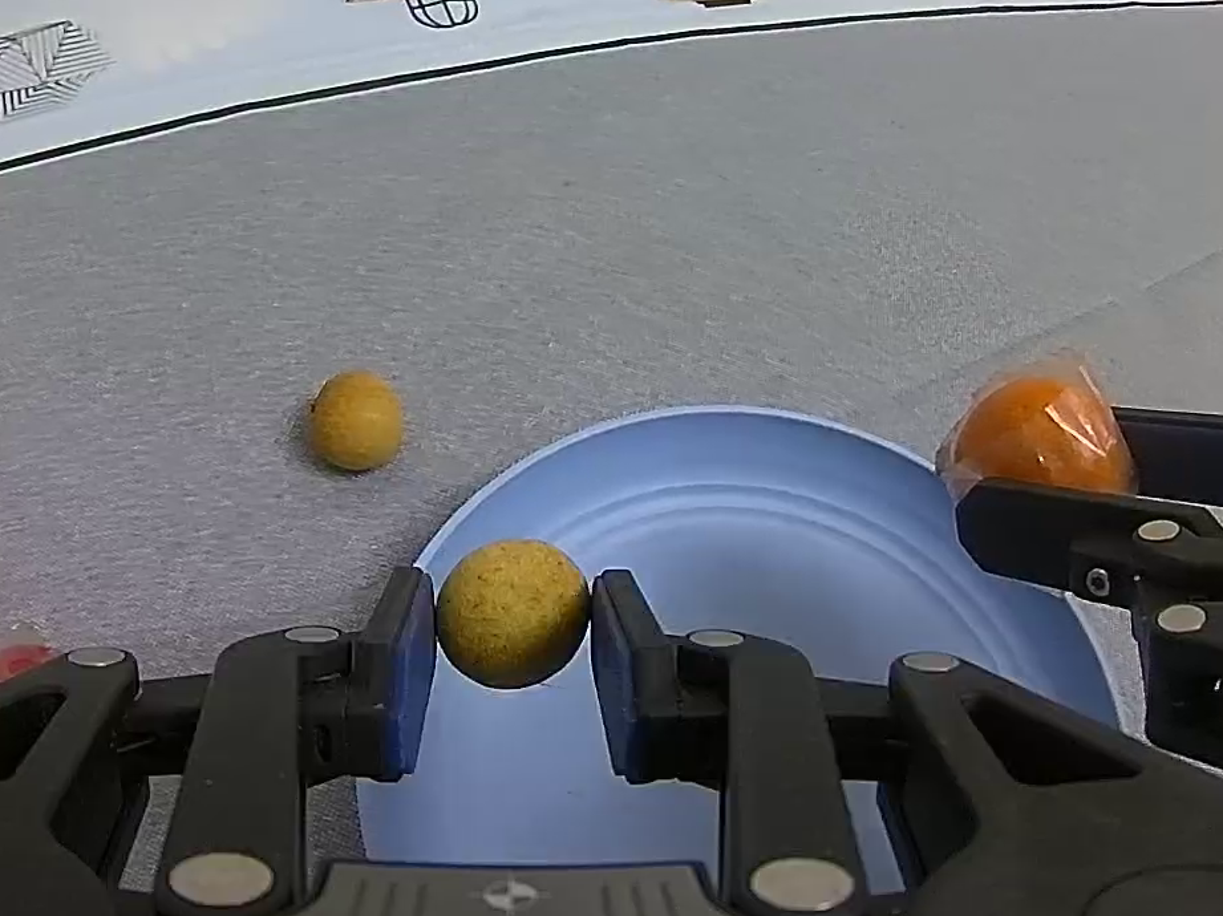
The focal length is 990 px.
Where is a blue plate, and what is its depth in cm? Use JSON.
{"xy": [801, 530], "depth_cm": 27.2}
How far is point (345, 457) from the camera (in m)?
0.272
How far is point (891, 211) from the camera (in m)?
0.389
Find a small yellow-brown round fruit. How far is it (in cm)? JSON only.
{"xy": [514, 607], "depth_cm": 14.3}
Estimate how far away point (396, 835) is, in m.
0.197
